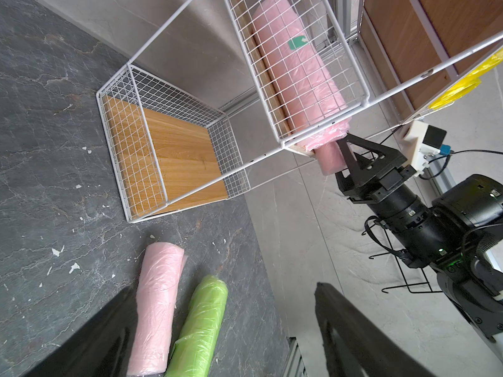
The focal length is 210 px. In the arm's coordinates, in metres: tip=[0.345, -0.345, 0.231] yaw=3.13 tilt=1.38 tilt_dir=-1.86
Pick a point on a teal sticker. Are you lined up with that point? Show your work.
Teal sticker: at (300, 41)
Going straight down, the gripper lands at: (26, 346)
Offset right in the picture ≈ 0.006 m
Offset up in the picture ≈ 0.204 m
Picture right, in the arm's axes = (cos(yaw), sin(yaw)) = (cos(3.13), sin(3.13)) = (-1.000, 0.012)
Picture up, in the arm's axes = (-sin(yaw), cos(yaw)) = (-0.012, -1.000)
Move = offset right × picture right + offset up × picture up = 0.006 × (-1.000, 0.012) + 0.204 × (-0.012, -1.000) = (-0.008, -0.204) m
Target = tip + move = (0.345, -0.345) + (-0.008, -0.204) = (0.337, -0.549) m
Length of the move = √((-0.008)² + (-0.204)²) = 0.204 m
Lined up (within 0.02 m)? 0.204 ≥ 0.02, so no
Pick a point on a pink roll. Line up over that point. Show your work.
Pink roll: at (164, 255)
Going straight down, the gripper lands at: (26, 346)
Offset right in the picture ≈ 0.088 m
Offset up in the picture ≈ 0.099 m
Picture right, in the arm's axes = (cos(yaw), sin(yaw)) = (cos(3.13), sin(3.13)) = (-1.000, 0.012)
Picture up, in the arm's axes = (-sin(yaw), cos(yaw)) = (-0.012, -1.000)
Move = offset right × picture right + offset up × picture up = 0.088 × (-1.000, 0.012) + 0.099 × (-0.012, -1.000) = (-0.089, -0.098) m
Target = tip + move = (0.345, -0.345) + (-0.089, -0.098) = (0.256, -0.443) m
Length of the move = √((-0.089)² + (-0.098)²) = 0.132 m
Already lined up (within 0.02 m)? 0.132 ≥ 0.02, so no
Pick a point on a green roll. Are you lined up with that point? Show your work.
Green roll: at (191, 356)
Going straight down, the gripper lands at: (26, 346)
Offset right in the picture ≈ 0.170 m
Offset up in the picture ≈ 0.005 m, ignoring height (the point only appears below the landing spot because of the viewpoint)
Picture right, in the arm's axes = (cos(yaw), sin(yaw)) = (cos(3.13), sin(3.13)) = (-1.000, 0.012)
Picture up, in the arm's axes = (-sin(yaw), cos(yaw)) = (-0.012, -1.000)
Move = offset right × picture right + offset up × picture up = 0.170 × (-1.000, 0.012) + 0.005 × (-0.012, -1.000) = (-0.170, -0.003) m
Target = tip + move = (0.345, -0.345) + (-0.170, -0.003) = (0.175, -0.348) m
Length of the move = √((-0.170)² + (-0.003)²) = 0.170 m
Lined up (within 0.02 m)? 0.170 ≥ 0.02, so no
